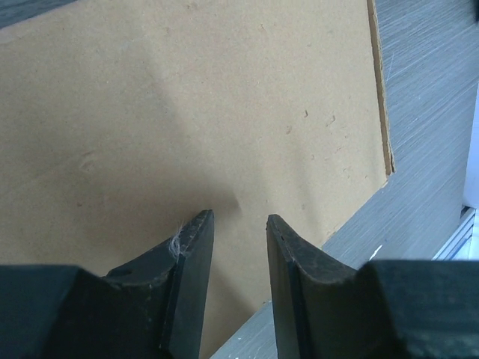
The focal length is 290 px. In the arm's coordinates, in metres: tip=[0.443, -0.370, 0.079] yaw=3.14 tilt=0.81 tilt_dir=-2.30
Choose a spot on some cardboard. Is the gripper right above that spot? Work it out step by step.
Cardboard: at (150, 112)
Going straight down, the gripper lands at: (206, 196)
Gap right in the picture ≈ -0.028 m
Gap up in the picture ≈ 0.050 m
Picture right, in the arm's axes = (cos(yaw), sin(yaw)) = (cos(3.14), sin(3.14)) = (-1.000, 0.002)
Picture up, in the arm's axes = (-sin(yaw), cos(yaw)) = (-0.002, -1.000)
Move = gap right × picture right + gap up × picture up = -0.028 × (-1.000, 0.002) + 0.050 × (-0.002, -1.000) = (0.028, -0.050) m
New position = tip + move = (0.443, -0.370) + (0.028, -0.050) = (0.471, -0.420) m
Length of the move = √(0.028² + (-0.050)²) = 0.057 m
Lined up (within 0.02 m)? 0.057 ≥ 0.02, so no
